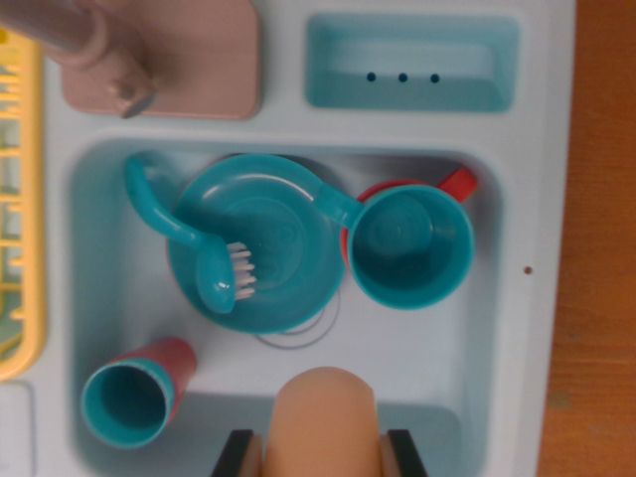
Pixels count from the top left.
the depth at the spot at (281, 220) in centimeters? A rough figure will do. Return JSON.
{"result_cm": 33}
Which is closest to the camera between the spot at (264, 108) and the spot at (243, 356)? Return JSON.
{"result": "spot at (264, 108)"}
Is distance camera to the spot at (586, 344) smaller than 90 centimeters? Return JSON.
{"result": true}
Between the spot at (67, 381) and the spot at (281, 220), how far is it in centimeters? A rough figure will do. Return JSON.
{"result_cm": 13}
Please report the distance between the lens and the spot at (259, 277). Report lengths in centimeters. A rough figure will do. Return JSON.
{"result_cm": 34}
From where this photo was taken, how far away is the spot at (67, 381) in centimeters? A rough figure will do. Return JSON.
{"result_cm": 30}
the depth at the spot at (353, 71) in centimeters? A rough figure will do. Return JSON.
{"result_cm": 31}
